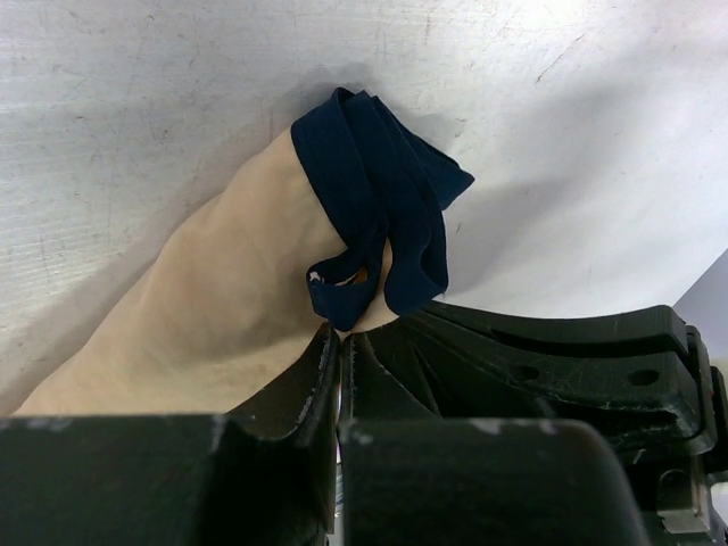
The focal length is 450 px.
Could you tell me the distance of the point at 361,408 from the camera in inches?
3.09

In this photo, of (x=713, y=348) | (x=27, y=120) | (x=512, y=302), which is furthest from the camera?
(x=713, y=348)

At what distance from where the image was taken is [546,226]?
0.24 metres

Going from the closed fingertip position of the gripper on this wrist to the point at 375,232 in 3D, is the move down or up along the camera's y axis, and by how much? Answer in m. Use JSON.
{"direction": "up", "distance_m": 0.030}

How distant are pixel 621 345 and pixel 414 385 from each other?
70mm

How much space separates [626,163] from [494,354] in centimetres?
15.6

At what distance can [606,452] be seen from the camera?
0.03 meters

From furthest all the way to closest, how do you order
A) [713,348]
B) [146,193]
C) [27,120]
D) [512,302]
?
[713,348] > [512,302] > [146,193] > [27,120]

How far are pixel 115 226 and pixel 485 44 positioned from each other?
125 mm

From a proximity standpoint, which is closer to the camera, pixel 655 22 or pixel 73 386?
pixel 73 386

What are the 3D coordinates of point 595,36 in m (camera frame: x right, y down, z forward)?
(0.086, -0.088, 0.162)

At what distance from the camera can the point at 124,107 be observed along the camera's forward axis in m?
0.10

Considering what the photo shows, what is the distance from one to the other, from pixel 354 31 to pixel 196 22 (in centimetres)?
4.1

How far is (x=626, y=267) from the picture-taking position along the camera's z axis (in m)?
0.35

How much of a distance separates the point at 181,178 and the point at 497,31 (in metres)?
0.11

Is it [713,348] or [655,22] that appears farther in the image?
[713,348]

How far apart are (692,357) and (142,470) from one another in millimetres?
160

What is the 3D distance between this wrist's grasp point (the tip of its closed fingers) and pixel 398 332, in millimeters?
28

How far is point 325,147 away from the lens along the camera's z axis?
0.12 m

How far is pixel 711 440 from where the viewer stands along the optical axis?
11.2 cm

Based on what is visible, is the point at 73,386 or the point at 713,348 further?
the point at 713,348

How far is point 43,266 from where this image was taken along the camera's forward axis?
0.12m

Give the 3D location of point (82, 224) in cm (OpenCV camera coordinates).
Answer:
(-7.6, -1.5, 12.0)

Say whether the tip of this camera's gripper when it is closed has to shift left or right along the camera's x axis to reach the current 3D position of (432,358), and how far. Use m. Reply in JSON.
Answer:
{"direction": "right", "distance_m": 0.031}

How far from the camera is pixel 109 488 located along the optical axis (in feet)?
0.10

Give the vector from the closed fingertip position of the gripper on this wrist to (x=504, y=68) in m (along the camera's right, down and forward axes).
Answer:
(0.054, -0.089, 0.003)

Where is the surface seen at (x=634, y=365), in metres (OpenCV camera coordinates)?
(0.079, 0.025, 0.128)
